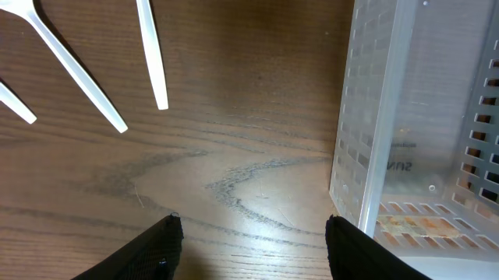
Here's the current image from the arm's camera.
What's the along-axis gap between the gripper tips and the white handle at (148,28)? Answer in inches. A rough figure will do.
around 5 in

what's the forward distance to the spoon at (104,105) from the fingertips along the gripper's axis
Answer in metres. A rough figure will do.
around 0.12 m

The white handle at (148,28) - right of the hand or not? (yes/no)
no

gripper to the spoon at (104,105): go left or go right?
left

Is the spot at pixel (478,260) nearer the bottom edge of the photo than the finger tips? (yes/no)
yes

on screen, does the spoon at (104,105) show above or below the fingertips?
above

